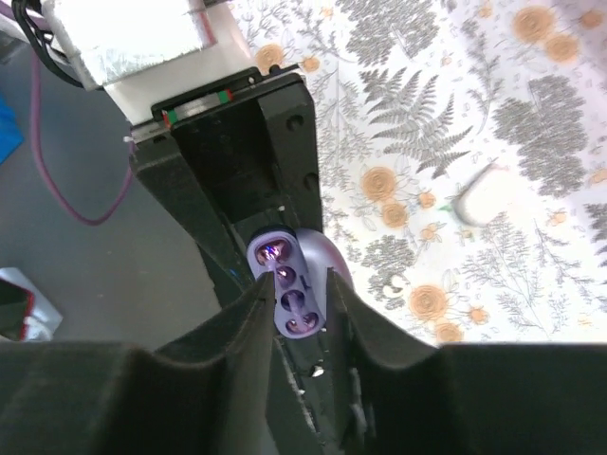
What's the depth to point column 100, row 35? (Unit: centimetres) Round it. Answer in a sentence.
The distance between the lens and point column 100, row 35 is 10cm.
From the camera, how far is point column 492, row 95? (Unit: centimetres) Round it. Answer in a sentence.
Along the camera's viewing axis, point column 492, row 95 is 41cm out.
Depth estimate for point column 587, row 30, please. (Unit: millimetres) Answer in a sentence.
The z-distance from the camera to point column 587, row 30 is 390mm.
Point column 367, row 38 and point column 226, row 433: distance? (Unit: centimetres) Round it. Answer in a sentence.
The distance of point column 367, row 38 from point column 226, row 433 is about 48cm.
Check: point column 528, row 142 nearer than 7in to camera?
no
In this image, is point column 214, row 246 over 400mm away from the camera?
no
